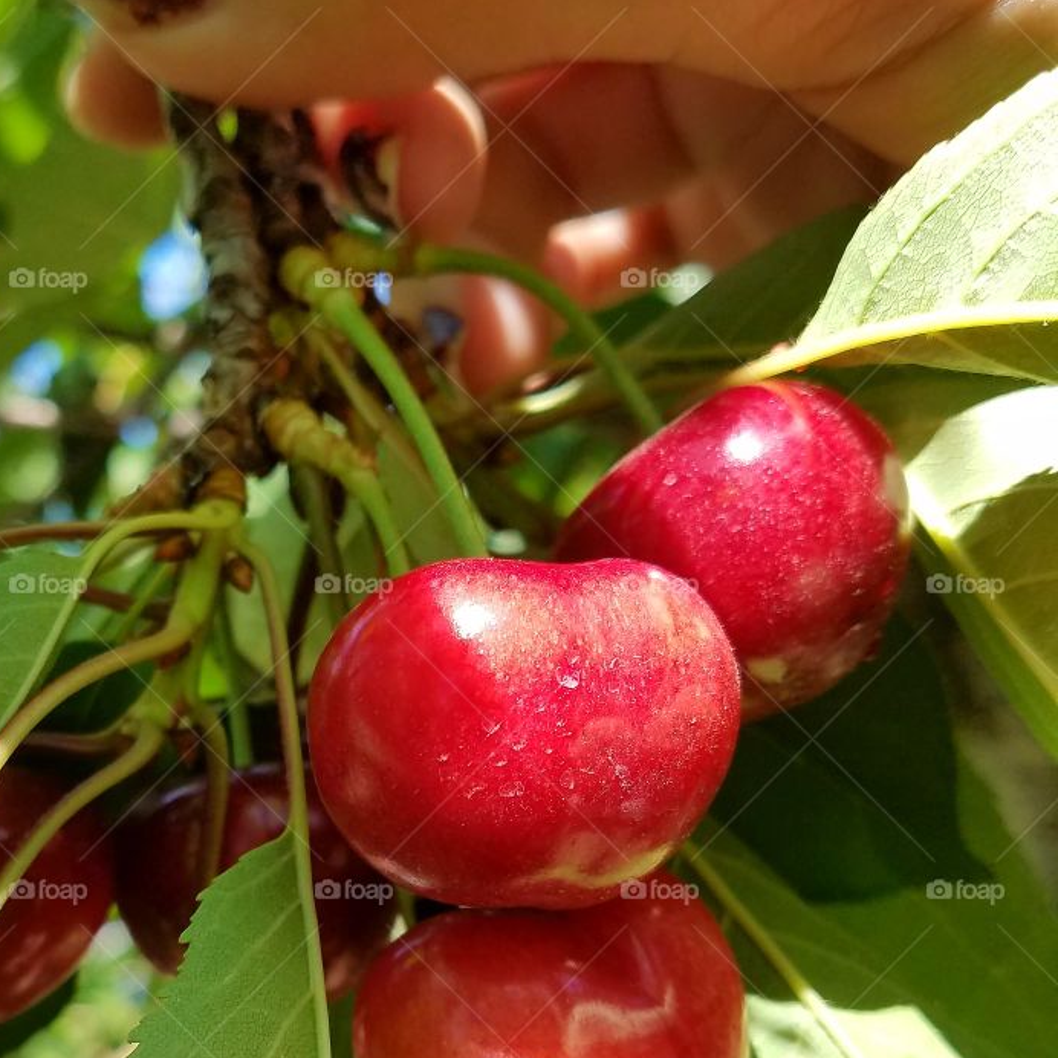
Q1. Check which of the spot at pixel (x=716, y=20) and the cluster of cherries at (x=526, y=806) is farther from the camera.
(a) the spot at pixel (x=716, y=20)
(b) the cluster of cherries at (x=526, y=806)
A1. a

Q2. How much further from the lens than the spot at pixel (x=915, y=303) is the spot at pixel (x=217, y=196)?
(a) 13.6 cm
(b) 2.1 cm
(c) 3.9 cm
(d) 7.3 cm
A2. c

Q3. depth check: the green stem at (x=283, y=694) beyond the spot at pixel (x=236, y=266)?
(a) No
(b) Yes
A3. a

Q4. Say the depth of the cherry at (x=525, y=725).
(a) 2.4 cm
(b) 5.2 cm
(c) 11.2 cm
A4. c

Q5. For the log: distance between the cherry at (x=525, y=725) and the green stem at (x=283, y=694)?
(a) 2.4 cm
(b) 4.1 cm
A5. a

